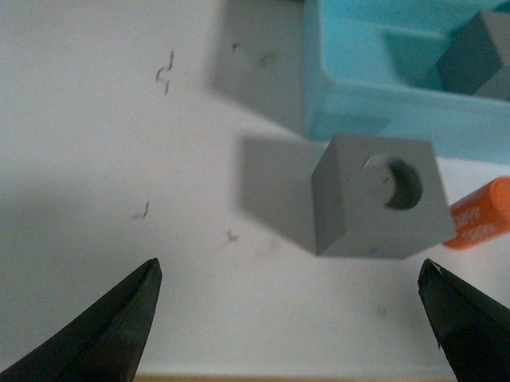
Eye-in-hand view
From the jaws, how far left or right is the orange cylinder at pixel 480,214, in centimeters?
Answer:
18.7 cm to the right.
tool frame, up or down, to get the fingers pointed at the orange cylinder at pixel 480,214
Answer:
Down.
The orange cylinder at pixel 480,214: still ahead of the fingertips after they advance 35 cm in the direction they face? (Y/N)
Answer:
N.
